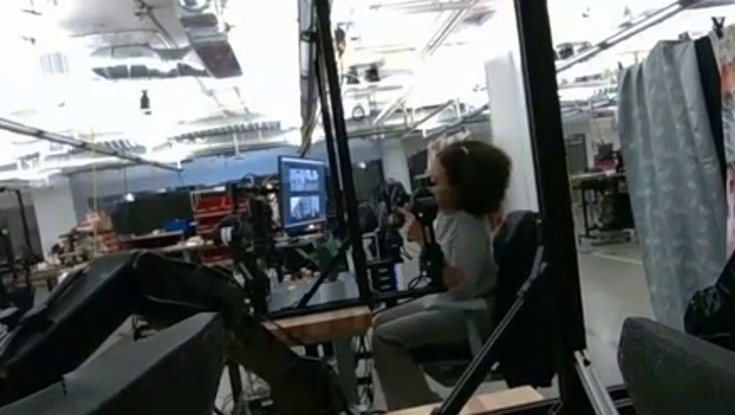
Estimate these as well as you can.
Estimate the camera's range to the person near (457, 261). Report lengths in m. 1.91 m.
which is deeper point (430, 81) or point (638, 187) Point (430, 81).
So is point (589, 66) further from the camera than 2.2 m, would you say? Yes.
